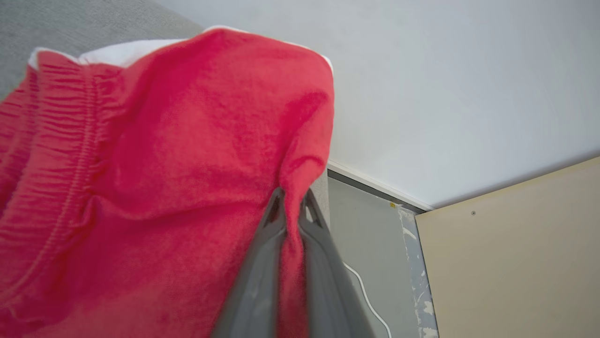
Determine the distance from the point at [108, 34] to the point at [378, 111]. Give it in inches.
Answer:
Estimated: 18.3 inches.
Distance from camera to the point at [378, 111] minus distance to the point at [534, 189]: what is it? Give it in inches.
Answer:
Looks like -6.1 inches.
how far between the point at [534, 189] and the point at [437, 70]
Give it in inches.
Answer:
I'd say 21.8 inches.
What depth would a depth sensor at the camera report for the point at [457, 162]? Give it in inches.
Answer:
About 25.7 inches from the camera.
